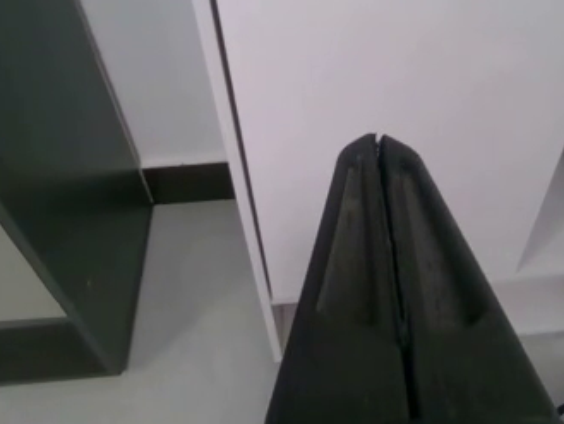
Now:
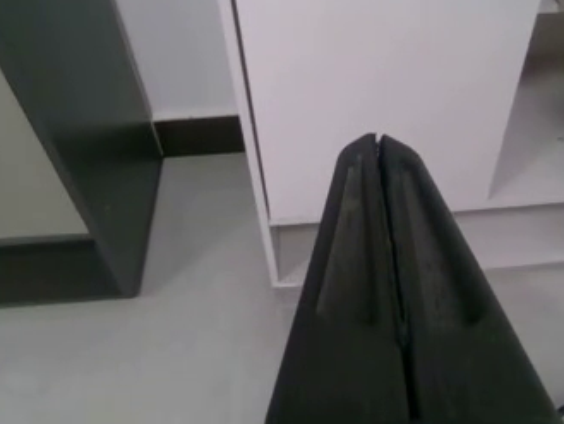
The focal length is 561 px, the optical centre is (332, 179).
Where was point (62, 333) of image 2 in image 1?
[41, 417]
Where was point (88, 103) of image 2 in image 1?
[65, 169]
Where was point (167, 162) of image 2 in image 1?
[157, 210]
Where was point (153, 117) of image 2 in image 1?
[141, 164]
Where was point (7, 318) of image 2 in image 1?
out of view
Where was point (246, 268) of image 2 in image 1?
[245, 336]
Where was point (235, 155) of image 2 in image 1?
[230, 203]
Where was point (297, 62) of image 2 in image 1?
[306, 144]
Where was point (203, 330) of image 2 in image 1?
[198, 412]
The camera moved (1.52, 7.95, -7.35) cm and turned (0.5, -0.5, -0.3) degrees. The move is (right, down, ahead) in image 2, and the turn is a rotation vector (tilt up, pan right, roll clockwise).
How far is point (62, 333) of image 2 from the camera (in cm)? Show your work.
In image 1: (41, 417)
Lens distortion: small
With the camera's turn undone = (41, 417) rotated by (-0.5, 0.5, 0.3) degrees = (45, 420)
Shift in y = 420 - 333 = 87 px
Pixels from centre = 420 - 179 = 241 px
Depth = (focal length · move down - pixels from centre · move ahead) / shift = (561 · 7.95 - 241 · (-7.35)) / 87 = (4459.95 - (-1771.35)) / 87 = 6231.3 / 87 = 71.6 cm
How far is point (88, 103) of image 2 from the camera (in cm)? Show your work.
In image 1: (65, 169)
Lens distortion: small
With the camera's turn undone = (65, 169) rotated by (-0.5, 0.5, 0.3) degrees = (71, 173)
Shift in y = 173 - 103 = 70 px
Pixels from centre = 173 - 179 = -6 px
Depth = (focal length · move down - pixels from centre · move ahead) / shift = (561 · 7.95 - (-6) · (-7.35)) / 70 = (4459.95 - 44.1) / 70 = 4415.85 / 70 = 63.1 cm
